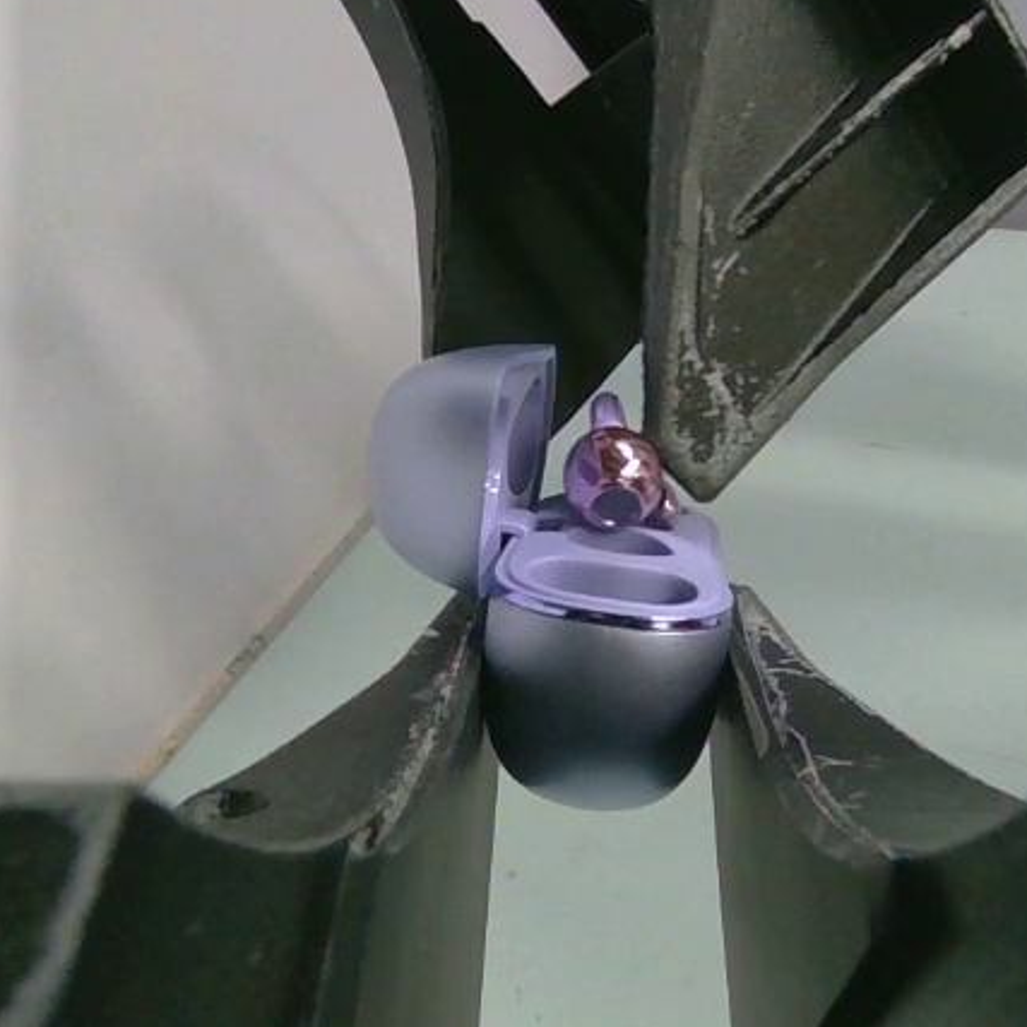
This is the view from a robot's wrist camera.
right or left: where does the lavender earbud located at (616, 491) have to go to get to the lid? Format: JSON

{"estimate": "left"}

Is the lid too wide to be grasped by fingers that can open only to 1 cm? Format: JSON

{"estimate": true}

